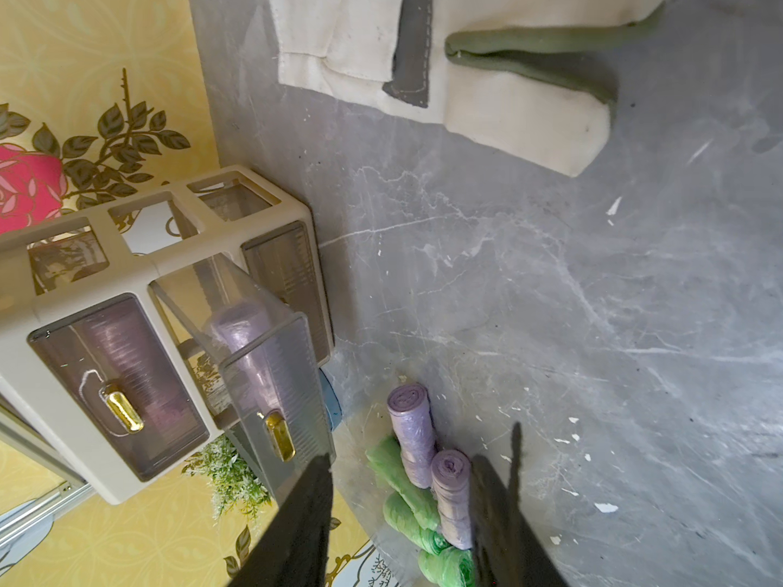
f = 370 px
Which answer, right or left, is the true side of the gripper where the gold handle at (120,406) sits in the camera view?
Left
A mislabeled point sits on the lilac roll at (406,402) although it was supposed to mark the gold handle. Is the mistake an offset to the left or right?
Right
